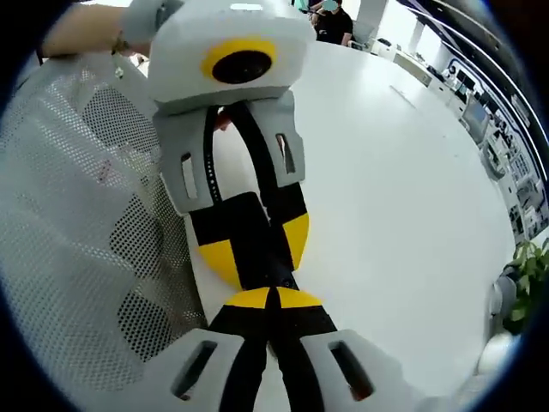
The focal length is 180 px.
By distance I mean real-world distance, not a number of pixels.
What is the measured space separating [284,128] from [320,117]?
0.571 feet

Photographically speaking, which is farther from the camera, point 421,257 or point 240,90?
point 421,257

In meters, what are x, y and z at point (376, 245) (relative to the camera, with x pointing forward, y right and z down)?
(0.163, 0.107, 0.040)

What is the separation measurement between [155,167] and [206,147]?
120 mm

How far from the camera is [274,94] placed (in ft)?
0.30

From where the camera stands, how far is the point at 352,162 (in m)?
0.21

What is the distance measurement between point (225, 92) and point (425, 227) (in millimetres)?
263

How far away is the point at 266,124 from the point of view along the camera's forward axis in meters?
0.10

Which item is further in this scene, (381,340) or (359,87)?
(359,87)

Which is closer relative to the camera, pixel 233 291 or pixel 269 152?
pixel 269 152

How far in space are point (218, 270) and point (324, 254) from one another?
0.09 metres

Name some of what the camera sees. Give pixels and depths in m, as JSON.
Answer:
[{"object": "remote", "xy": [254, 221], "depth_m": 0.140}]

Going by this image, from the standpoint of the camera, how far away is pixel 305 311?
0.250 ft

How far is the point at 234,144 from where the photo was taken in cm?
20.5

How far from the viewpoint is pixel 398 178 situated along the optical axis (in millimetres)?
206

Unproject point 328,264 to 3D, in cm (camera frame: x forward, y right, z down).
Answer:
(15.3, 5.0, 5.3)

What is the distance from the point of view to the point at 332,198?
18.3 cm

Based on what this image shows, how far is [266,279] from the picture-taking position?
0.418 feet
